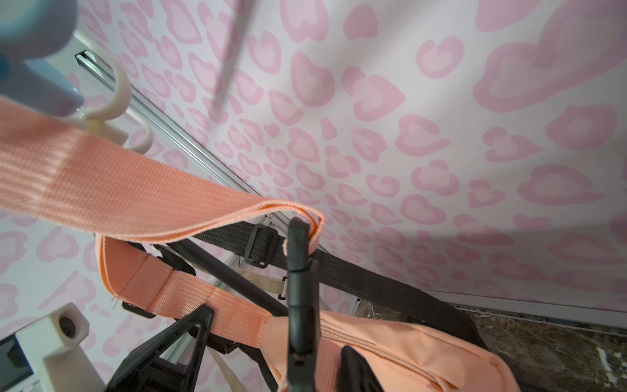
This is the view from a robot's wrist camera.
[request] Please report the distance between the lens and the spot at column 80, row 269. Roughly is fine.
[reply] 20 in.
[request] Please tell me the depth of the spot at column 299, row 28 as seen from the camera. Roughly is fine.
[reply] 12 in.
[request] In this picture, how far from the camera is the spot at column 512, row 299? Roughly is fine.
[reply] 15 in.
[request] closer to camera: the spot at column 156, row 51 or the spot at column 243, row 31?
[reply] The spot at column 243, row 31.
